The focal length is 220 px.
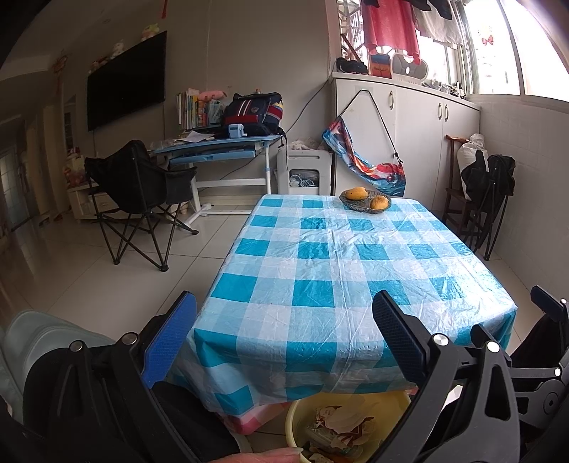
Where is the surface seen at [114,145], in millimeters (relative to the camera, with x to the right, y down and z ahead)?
(-1752, -888, 1644)

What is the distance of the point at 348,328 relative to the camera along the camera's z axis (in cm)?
22.5

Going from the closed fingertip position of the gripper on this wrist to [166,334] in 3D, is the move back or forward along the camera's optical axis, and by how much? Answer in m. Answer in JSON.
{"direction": "back", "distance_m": 0.057}

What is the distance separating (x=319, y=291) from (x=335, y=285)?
2.7 centimetres

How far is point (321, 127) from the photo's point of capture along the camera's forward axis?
4.732 ft

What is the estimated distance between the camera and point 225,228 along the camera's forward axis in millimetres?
1427

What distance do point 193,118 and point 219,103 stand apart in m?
0.22

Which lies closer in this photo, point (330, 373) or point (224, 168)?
point (330, 373)

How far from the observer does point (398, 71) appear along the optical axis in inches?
46.72

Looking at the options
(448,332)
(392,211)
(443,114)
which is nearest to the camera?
(448,332)

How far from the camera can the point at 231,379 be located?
23.6cm

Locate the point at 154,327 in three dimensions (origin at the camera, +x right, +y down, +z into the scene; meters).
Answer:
(-0.053, 0.039, 0.072)

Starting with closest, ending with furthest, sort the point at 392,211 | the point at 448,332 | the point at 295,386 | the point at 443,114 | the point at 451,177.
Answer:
1. the point at 448,332
2. the point at 295,386
3. the point at 392,211
4. the point at 443,114
5. the point at 451,177

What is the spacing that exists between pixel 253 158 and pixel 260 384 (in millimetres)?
1534

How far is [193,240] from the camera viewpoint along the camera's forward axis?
1.28 metres

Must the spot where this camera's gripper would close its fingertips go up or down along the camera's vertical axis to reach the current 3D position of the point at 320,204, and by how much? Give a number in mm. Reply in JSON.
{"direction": "up", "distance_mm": 107}

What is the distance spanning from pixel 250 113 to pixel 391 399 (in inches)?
51.05

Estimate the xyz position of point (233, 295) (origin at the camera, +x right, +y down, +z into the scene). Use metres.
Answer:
(-0.066, 0.087, 0.281)

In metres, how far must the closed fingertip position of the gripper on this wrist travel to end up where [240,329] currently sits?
0.13

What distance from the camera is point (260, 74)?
130.8 centimetres

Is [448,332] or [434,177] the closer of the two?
[448,332]

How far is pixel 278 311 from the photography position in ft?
0.84

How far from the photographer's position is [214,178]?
1660 mm

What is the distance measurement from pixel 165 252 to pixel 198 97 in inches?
44.33

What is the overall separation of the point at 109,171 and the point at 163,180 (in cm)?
30.1

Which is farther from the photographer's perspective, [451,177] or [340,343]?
[451,177]

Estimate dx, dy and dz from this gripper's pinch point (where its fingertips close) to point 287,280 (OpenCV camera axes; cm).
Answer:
(0.7, 3.6, 18.4)
